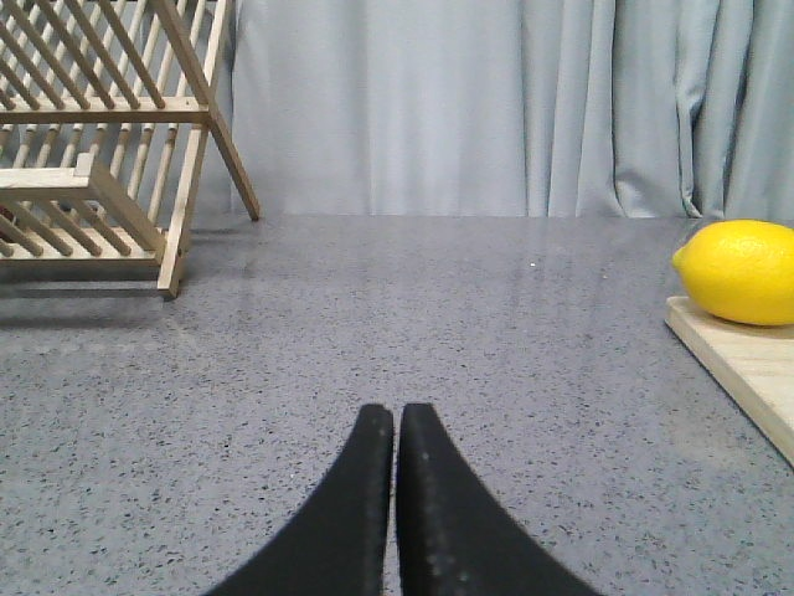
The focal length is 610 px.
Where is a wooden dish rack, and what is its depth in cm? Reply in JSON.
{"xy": [142, 68], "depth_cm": 50.3}
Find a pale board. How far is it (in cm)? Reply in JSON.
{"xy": [748, 359], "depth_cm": 33.5}
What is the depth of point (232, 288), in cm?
50.7
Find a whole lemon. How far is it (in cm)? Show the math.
Pixel: (735, 267)
Opposite edges: (733, 220), (733, 319)
Span in the image = 319 − 220 = 99 px
Real span ≈ 6.1 cm
Depth = focal length × real span / span in the image = 610 × 6.1 / 99 = 37.6 cm
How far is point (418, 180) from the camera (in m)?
0.775
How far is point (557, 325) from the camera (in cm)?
43.0
